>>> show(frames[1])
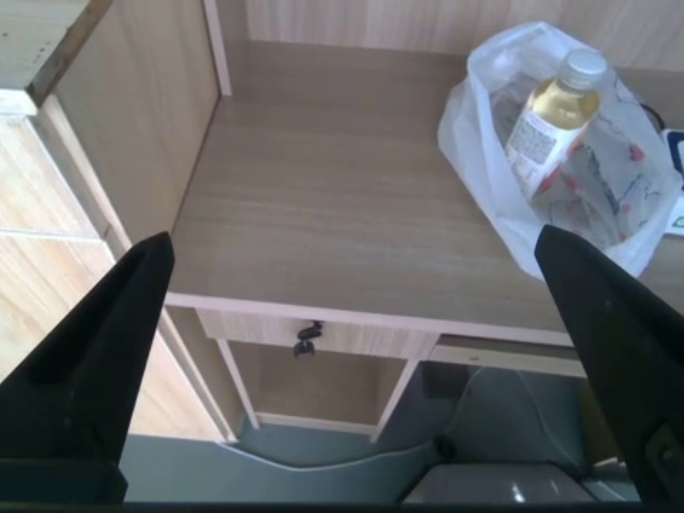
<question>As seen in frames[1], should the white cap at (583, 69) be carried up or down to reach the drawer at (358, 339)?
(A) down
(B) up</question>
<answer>(A) down</answer>
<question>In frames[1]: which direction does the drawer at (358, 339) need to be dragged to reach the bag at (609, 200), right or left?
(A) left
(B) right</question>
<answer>(B) right</answer>
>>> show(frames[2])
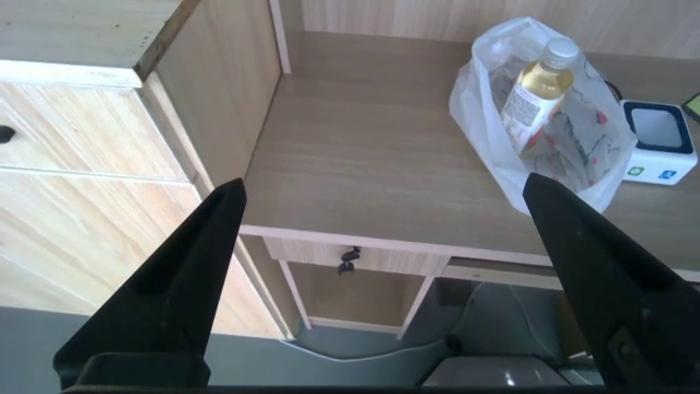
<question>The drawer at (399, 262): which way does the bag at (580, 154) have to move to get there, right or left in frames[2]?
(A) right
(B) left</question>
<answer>(B) left</answer>
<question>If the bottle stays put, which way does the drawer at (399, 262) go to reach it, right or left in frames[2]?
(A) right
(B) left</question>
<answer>(A) right</answer>
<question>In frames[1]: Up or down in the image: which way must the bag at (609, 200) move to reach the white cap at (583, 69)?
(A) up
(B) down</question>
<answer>(A) up</answer>
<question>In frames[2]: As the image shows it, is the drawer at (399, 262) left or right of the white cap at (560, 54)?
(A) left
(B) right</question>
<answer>(A) left</answer>
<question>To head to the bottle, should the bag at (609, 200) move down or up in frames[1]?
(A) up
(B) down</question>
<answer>(A) up</answer>
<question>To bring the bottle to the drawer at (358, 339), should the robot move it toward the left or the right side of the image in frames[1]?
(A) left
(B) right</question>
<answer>(A) left</answer>
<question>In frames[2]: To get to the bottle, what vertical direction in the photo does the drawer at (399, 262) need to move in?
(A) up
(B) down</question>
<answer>(A) up</answer>
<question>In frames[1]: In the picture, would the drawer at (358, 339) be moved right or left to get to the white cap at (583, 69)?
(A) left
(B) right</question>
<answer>(B) right</answer>
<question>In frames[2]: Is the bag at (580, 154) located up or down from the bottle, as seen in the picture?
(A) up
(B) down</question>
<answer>(B) down</answer>
